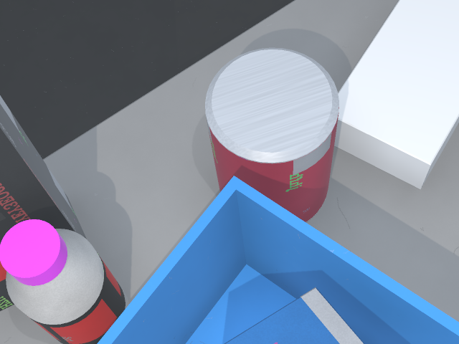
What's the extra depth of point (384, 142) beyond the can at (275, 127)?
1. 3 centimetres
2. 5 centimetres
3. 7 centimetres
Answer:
3.
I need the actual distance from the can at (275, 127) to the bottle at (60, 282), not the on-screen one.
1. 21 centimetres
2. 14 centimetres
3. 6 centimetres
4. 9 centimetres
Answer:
2.
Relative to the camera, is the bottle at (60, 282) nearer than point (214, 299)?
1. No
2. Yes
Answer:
2.
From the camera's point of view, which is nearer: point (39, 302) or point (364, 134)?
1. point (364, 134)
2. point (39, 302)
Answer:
2.
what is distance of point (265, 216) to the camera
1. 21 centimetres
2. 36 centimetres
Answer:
2.
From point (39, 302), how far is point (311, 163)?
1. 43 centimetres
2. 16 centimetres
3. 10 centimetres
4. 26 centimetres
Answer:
2.
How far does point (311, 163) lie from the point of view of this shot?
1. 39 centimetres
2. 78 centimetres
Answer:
1.
